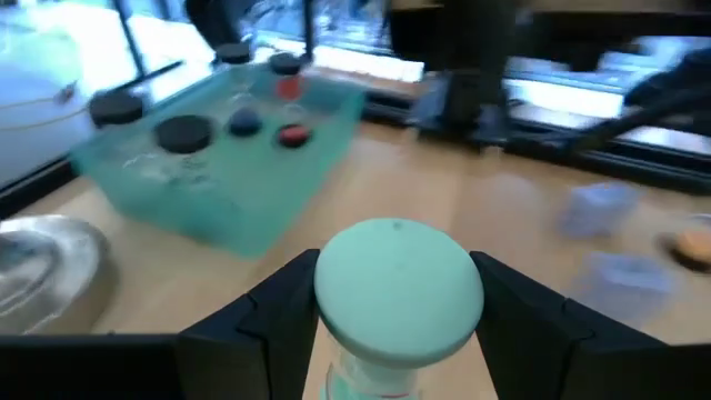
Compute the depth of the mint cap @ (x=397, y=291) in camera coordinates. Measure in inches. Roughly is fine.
4
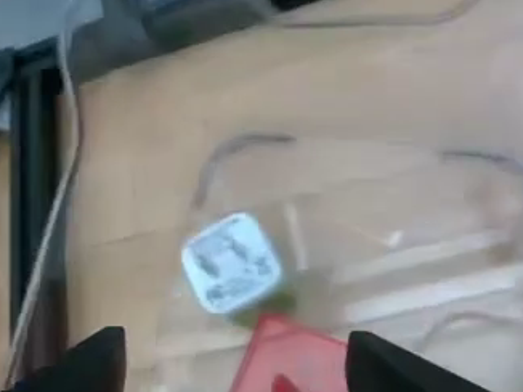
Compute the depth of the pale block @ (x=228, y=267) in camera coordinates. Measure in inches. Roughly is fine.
8
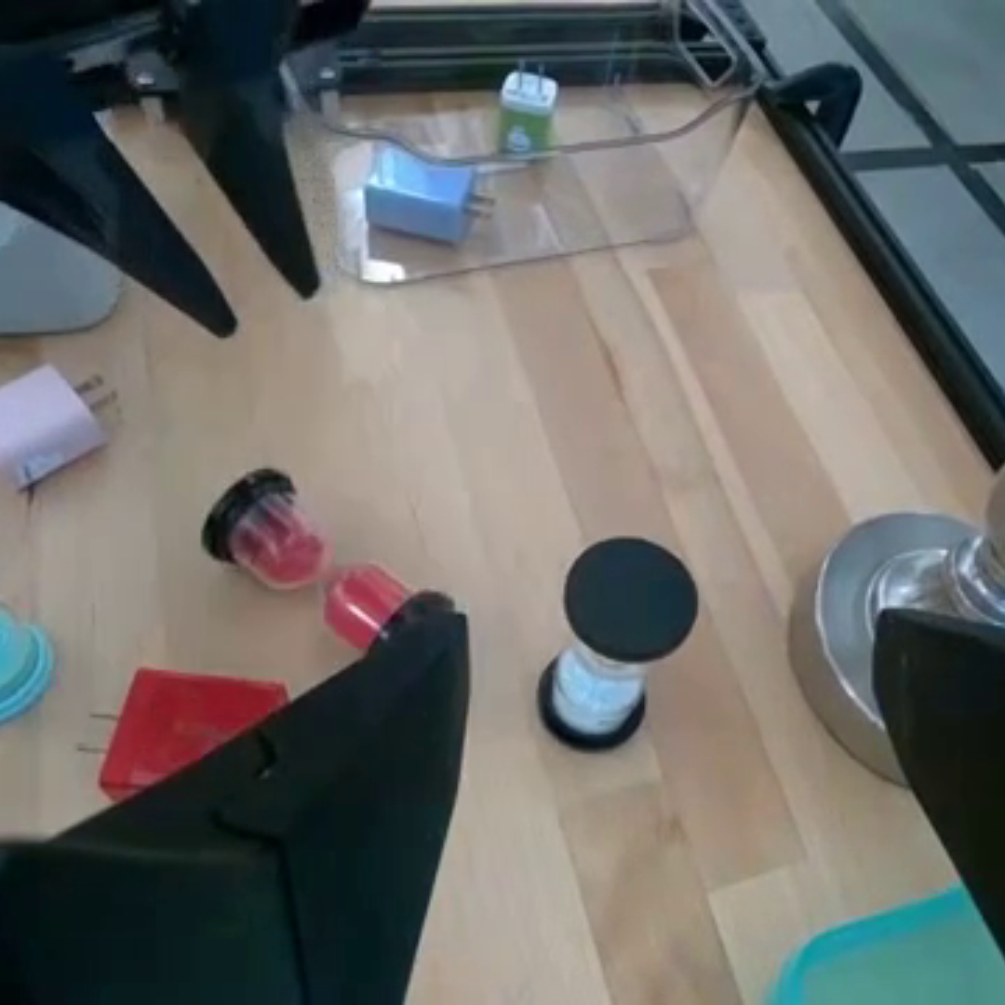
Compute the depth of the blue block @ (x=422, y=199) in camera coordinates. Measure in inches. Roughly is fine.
20
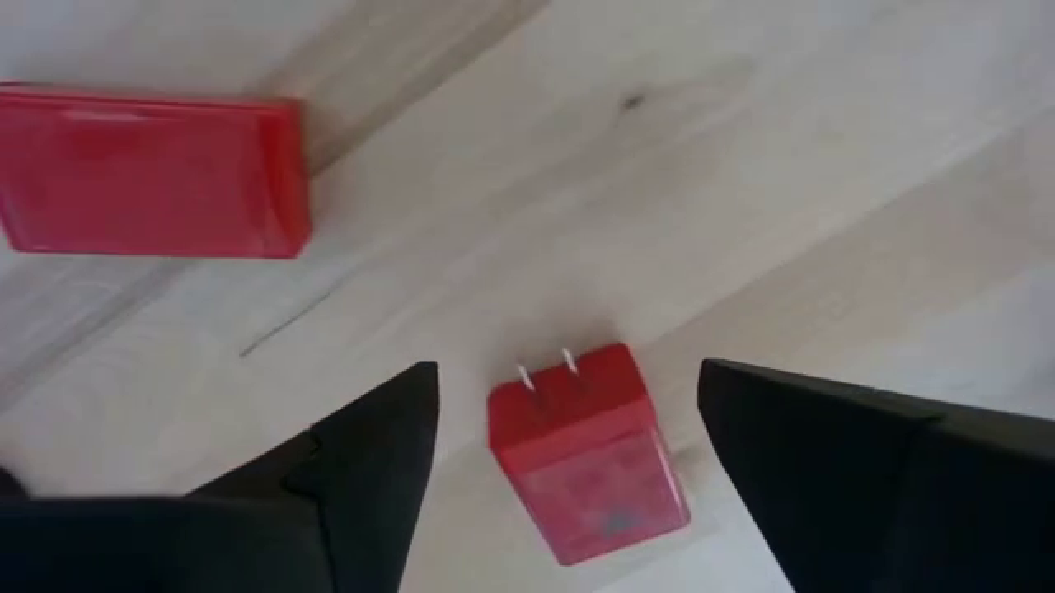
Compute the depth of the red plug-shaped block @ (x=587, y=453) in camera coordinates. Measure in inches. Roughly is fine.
6
